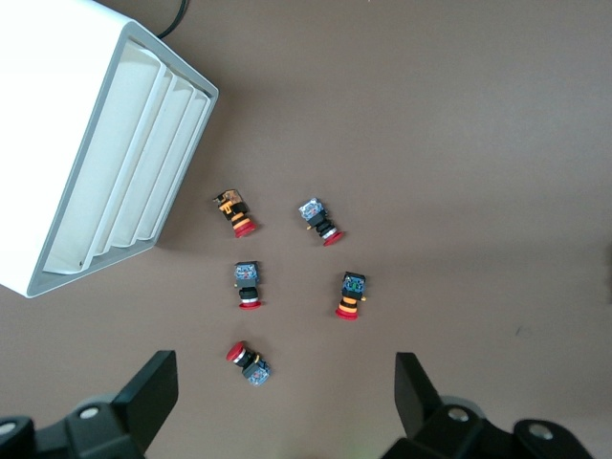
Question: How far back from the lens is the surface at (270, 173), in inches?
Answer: 24.1

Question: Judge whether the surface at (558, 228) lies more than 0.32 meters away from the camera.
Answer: Yes

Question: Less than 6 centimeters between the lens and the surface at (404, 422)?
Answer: No

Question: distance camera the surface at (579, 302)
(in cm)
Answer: 63.1

